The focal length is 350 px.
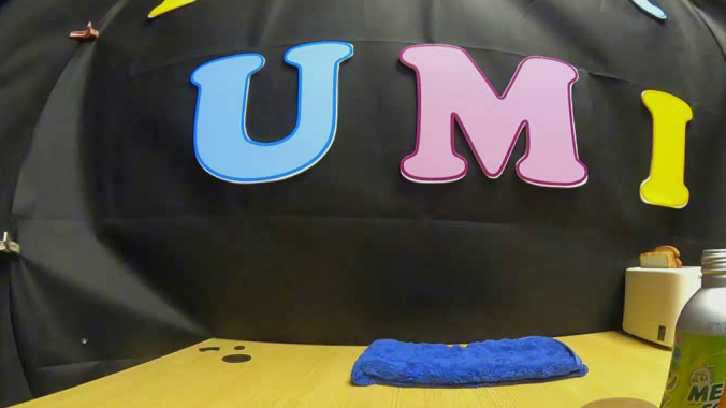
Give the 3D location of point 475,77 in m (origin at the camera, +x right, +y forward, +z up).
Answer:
(0.204, 0.599, 0.285)

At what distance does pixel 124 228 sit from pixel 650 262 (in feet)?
3.738

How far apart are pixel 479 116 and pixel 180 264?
0.670m

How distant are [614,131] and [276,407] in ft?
2.705

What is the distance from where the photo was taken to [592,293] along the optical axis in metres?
0.581

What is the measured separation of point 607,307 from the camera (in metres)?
0.577

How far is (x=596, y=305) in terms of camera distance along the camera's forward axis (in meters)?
0.579

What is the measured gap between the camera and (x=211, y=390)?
373mm

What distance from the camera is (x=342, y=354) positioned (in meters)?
0.581

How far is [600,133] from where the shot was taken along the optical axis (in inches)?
22.82

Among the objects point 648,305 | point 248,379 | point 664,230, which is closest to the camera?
point 248,379

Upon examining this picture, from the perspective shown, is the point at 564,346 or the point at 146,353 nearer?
the point at 564,346

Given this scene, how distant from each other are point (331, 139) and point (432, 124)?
0.182m

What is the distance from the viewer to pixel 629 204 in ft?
1.875

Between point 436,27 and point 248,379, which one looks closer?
point 248,379

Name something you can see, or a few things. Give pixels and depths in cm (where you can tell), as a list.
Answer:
- uncapped silver-and-green bottle (700, 365)
- folded blue towel (466, 361): 43.8 cm

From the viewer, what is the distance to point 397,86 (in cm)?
61.6

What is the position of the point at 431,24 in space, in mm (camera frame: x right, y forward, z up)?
(127, 626, 439)
